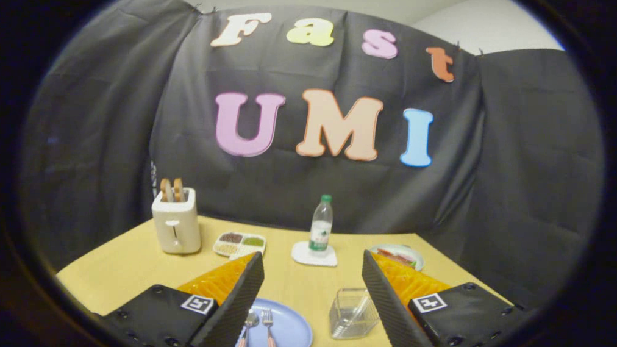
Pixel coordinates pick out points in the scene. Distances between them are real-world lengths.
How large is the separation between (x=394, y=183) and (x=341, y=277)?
1.757ft

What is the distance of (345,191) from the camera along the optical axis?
824 mm

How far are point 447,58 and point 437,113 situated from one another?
473 millimetres

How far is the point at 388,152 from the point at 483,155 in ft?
1.902

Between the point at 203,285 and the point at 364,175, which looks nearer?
the point at 203,285

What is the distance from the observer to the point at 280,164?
80.8 centimetres

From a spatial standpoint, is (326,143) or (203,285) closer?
(203,285)

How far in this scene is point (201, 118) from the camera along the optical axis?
2.513ft

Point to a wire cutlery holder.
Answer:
[353, 313]

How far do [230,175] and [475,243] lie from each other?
123.6 centimetres

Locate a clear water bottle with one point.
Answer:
(322,224)

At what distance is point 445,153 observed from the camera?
79.3cm

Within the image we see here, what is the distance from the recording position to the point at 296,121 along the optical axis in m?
0.787

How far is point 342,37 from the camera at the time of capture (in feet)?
2.445

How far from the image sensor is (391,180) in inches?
32.30

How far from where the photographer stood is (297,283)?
0.431 meters

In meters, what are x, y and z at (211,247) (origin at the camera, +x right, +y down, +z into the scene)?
(-0.308, 0.266, 0.538)

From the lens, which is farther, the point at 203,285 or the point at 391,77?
the point at 391,77

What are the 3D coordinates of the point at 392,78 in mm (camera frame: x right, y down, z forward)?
(383, -507, 772)
